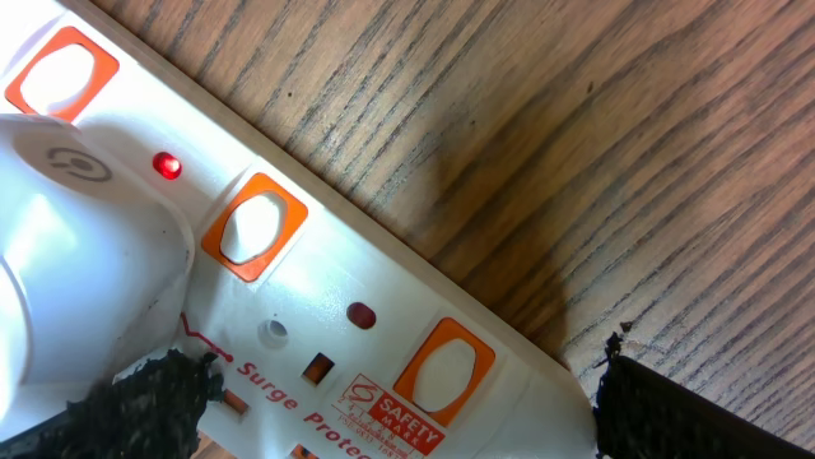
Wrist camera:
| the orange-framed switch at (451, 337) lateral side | Right |
